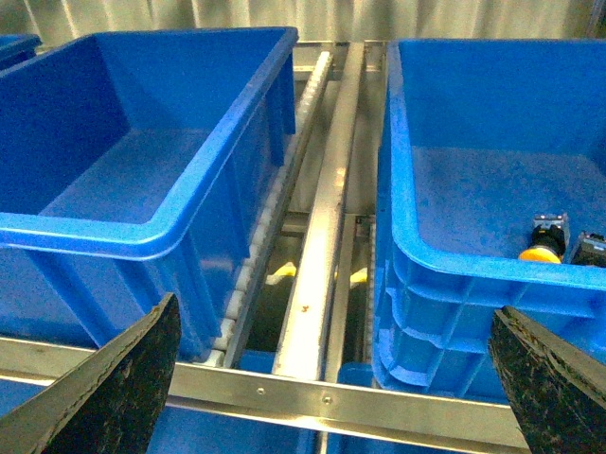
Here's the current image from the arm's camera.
[request] On which side, left or right, of the fingers is the yellow button?
[reply] Right.
[request] If the end effector travels 190 millimetres straight along where it's pointed, does it stop short of the yellow button? (yes/no)
[reply] Yes.
